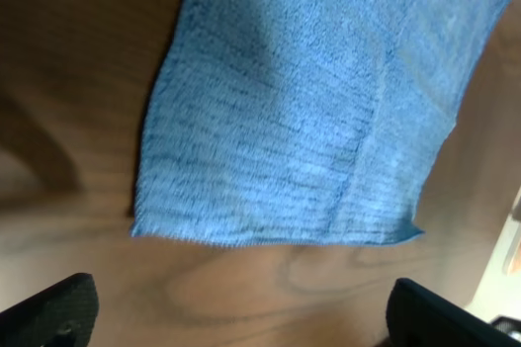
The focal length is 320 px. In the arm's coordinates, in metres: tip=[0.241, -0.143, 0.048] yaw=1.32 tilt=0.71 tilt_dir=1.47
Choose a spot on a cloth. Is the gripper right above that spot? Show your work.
Cloth: pixel (310, 87)
Spot straight below the gripper: (153, 224)
Gap right in the image ~ 0.096 m
Gap up in the image ~ 0.051 m
Image right, in the arm's axes = (cos(yaw), sin(yaw)) = (cos(1.32), sin(1.32)) = (0.248, 0.969)
Image up, in the arm's axes = (-sin(yaw), cos(yaw)) = (-0.969, 0.248)
Move = gap right * image right + gap up * image up = 0.096 * (0.248, 0.969) + 0.051 * (-0.969, 0.248) = (-0.026, 0.106) m
Goal = tip + move = (0.241, -0.143) + (-0.026, 0.106) = (0.215, -0.037) m
Length of the move = sqrt((-0.026)**2 + 0.106**2) = 0.109 m
Lined up (within 0.02 m)? 0.109 >= 0.02, so no
